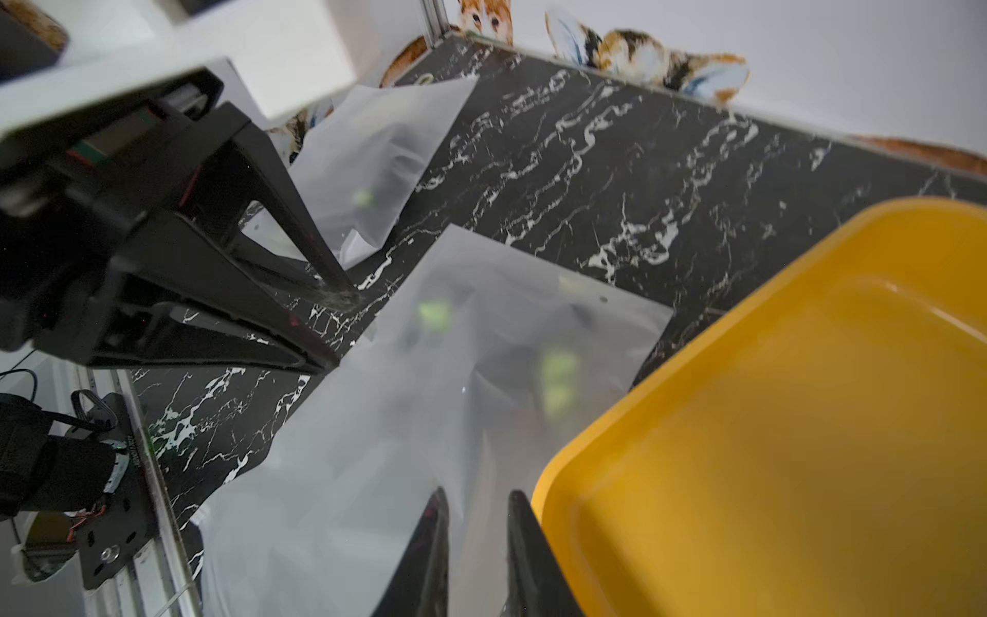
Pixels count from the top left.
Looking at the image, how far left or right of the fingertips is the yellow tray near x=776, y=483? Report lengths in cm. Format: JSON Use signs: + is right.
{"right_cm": 20.0}
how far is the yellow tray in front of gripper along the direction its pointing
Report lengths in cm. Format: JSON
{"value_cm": 10.0}
